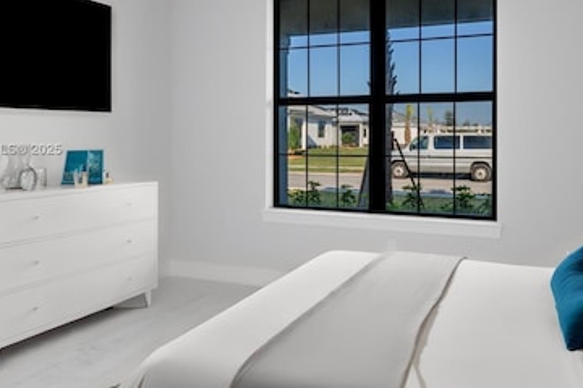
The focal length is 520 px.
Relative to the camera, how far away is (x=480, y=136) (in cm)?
353

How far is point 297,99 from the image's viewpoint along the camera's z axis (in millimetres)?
4192

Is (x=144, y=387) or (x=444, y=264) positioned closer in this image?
(x=144, y=387)

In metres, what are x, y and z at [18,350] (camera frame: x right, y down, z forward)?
(-1.46, 0.84, 3.21)

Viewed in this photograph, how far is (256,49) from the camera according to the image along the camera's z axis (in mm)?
4155

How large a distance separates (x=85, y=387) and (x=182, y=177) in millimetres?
2151

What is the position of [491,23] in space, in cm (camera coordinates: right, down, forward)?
(140, -120, 340)

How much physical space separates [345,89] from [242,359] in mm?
2907

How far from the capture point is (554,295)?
5.62 feet

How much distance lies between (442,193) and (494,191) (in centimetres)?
38

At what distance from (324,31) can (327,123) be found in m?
0.74

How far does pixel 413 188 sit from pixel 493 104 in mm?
853

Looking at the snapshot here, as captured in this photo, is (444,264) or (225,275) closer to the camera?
(444,264)

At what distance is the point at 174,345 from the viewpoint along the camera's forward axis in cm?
157

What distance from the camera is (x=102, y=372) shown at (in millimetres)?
2857

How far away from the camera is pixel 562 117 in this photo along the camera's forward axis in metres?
3.10

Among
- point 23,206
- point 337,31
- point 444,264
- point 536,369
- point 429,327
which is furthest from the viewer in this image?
point 337,31

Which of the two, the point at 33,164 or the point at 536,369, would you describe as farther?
the point at 33,164

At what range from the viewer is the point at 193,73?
14.5 feet

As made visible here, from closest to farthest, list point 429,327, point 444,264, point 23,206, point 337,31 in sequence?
point 429,327 < point 444,264 < point 23,206 < point 337,31

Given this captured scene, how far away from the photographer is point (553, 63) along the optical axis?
3.10 m

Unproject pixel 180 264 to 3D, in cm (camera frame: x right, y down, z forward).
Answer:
(-90, 58, 463)

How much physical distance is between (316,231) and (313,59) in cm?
138
